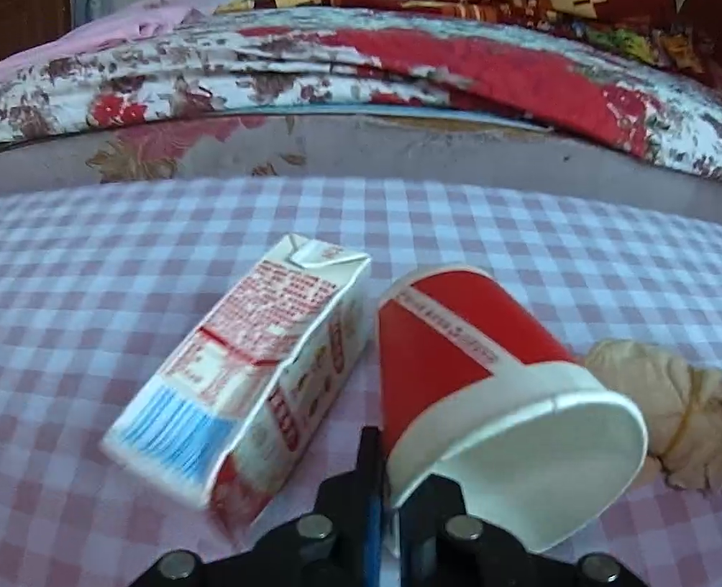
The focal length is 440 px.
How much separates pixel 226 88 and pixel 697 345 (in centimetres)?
39.7

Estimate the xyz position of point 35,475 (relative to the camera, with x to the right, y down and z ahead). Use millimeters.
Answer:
(-134, 69, 131)

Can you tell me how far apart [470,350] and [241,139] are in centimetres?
32.3

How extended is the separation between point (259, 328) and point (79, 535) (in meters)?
0.104

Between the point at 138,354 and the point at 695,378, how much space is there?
24.2cm

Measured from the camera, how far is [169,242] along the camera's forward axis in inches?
9.92

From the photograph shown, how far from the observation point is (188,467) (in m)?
0.097

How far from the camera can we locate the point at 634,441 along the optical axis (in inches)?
3.91

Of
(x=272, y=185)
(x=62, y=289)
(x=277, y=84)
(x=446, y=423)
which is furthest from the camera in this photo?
(x=277, y=84)

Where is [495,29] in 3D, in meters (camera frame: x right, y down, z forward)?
(0.235, -0.492, 0.678)

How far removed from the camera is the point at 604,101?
35.9 centimetres

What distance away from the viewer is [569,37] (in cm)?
95.0

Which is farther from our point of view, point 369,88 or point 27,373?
point 369,88

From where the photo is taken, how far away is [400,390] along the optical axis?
0.362ft

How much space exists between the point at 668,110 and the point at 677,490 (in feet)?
1.381

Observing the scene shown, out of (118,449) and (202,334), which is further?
(202,334)

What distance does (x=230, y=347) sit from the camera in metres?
0.128

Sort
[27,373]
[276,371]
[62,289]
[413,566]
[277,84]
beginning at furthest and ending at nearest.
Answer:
[277,84]
[62,289]
[27,373]
[276,371]
[413,566]

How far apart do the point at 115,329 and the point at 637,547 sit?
0.248 meters

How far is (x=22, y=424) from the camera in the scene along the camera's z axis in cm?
14.8

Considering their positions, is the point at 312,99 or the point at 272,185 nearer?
the point at 272,185

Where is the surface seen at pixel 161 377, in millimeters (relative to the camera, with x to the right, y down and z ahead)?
(-58, 23, 117)

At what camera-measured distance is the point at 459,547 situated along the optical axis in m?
0.068
